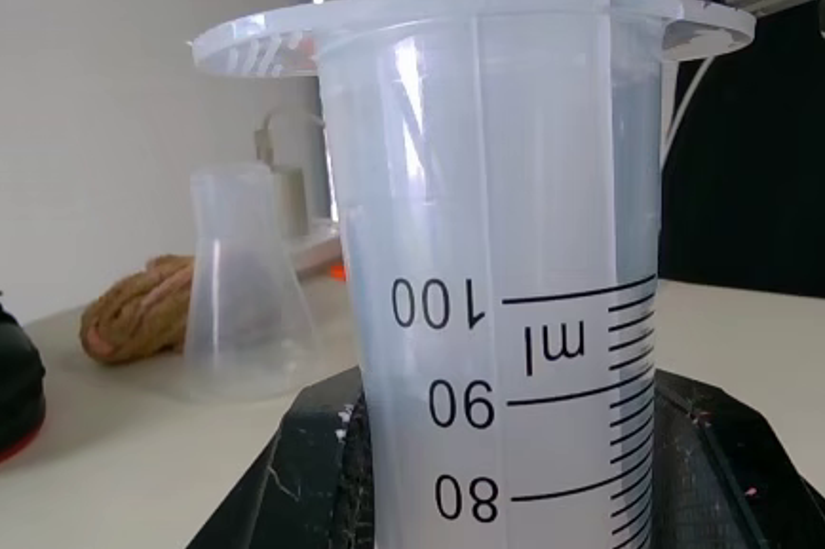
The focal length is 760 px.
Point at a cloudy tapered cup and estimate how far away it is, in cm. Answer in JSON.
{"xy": [238, 280], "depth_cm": 43.8}
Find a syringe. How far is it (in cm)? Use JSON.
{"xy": [491, 346], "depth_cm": 7.6}
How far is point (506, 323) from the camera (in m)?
0.075
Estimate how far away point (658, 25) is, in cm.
7.8
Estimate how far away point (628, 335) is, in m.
0.079
